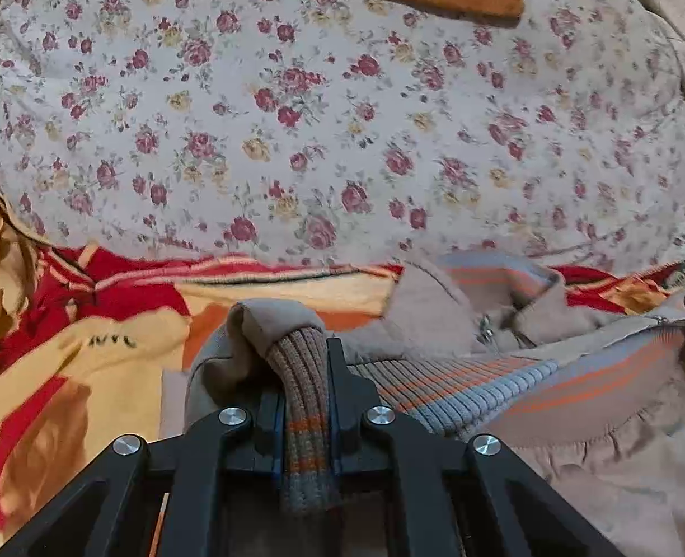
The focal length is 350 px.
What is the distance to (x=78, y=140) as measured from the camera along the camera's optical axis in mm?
276

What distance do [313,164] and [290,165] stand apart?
23 millimetres

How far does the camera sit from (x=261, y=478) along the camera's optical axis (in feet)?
0.214

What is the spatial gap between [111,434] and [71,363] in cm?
8.9

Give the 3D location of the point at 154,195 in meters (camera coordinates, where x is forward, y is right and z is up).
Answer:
(0.301, -0.188, 0.082)

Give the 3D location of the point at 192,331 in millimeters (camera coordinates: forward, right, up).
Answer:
(255, -119, -44)

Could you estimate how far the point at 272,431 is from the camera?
0.246 feet

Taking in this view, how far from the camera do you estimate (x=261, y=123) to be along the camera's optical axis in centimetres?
30.6

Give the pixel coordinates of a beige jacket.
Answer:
(604, 467)

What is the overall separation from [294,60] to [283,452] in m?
0.347

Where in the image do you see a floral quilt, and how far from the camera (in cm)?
(308, 120), 31.1 cm

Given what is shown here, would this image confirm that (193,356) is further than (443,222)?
No

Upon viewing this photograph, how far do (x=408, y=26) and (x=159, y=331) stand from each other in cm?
39.6

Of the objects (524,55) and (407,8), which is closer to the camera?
(407,8)

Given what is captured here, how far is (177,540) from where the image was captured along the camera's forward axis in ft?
0.136

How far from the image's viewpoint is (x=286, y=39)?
29.0 centimetres

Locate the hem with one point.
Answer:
(503, 378)

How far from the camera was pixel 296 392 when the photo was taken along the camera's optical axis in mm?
89

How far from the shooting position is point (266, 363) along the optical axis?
3.87 inches

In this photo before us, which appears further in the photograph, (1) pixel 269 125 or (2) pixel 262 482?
(1) pixel 269 125
